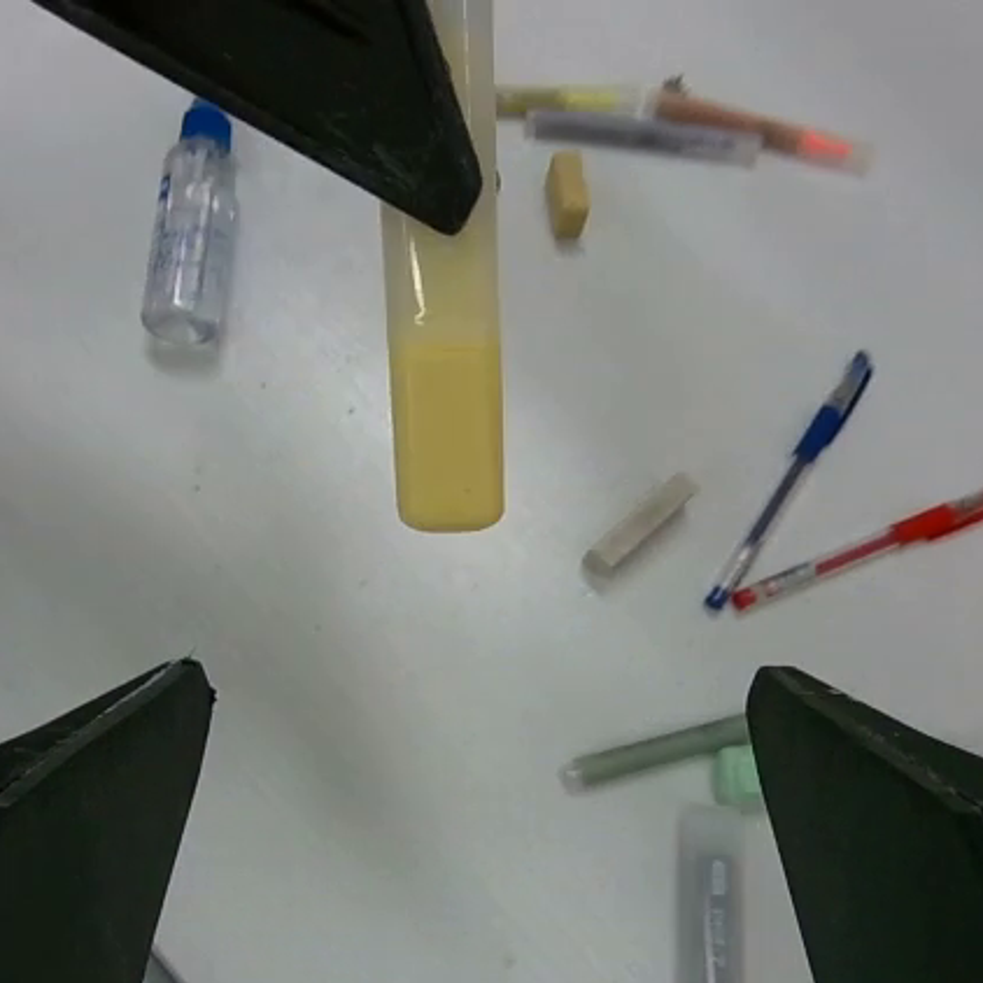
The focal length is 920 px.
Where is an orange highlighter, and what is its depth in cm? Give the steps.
Location: (709, 965)
Edge pixels: (680, 964), (741, 962)
Apparent size = √((741 − 680)² + (964 − 962)²) = 61 px
True size ≈ 2.3 cm
Distance from the camera = focal length × true size ÷ apparent size = 920 × 2.3 ÷ 61 = 34.7 cm
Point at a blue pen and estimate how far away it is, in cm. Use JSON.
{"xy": [844, 397], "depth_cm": 42.3}
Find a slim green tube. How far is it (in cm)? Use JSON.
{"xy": [690, 744], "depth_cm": 37.1}
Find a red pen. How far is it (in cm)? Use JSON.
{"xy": [979, 506], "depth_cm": 41.7}
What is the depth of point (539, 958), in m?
0.348
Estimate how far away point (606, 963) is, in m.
0.350
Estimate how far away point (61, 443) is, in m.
0.382
